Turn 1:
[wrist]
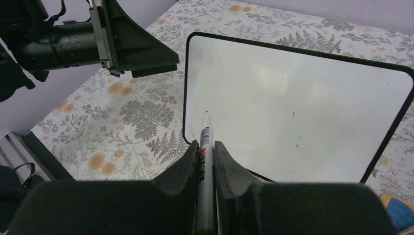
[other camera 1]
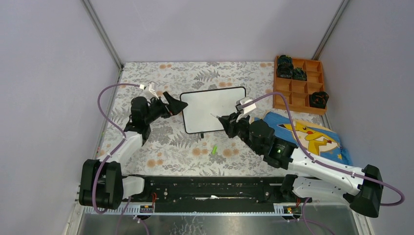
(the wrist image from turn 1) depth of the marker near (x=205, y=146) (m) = 0.137
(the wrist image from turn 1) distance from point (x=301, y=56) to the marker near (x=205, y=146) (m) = 0.193
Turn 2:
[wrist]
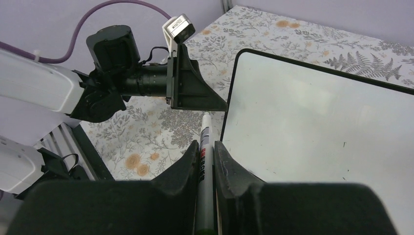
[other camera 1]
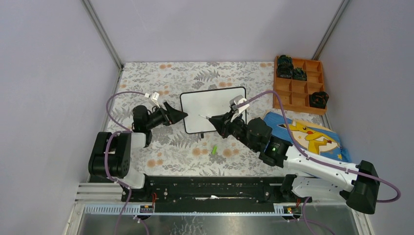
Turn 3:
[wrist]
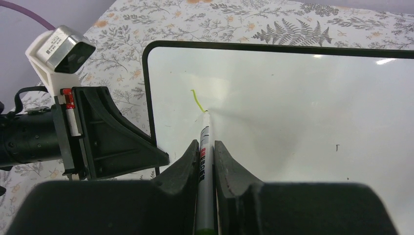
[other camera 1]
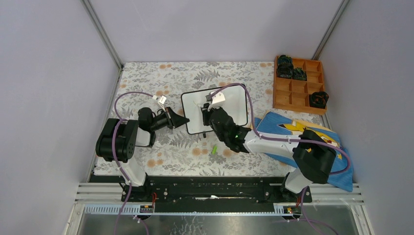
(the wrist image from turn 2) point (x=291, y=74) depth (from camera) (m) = 0.289
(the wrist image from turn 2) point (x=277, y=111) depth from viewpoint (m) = 0.317
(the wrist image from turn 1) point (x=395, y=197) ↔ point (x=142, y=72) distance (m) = 0.452
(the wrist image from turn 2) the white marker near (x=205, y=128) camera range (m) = 0.166
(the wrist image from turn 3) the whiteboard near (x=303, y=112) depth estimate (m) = 0.200
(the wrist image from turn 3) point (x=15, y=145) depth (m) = 0.212
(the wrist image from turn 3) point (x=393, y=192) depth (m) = 0.210
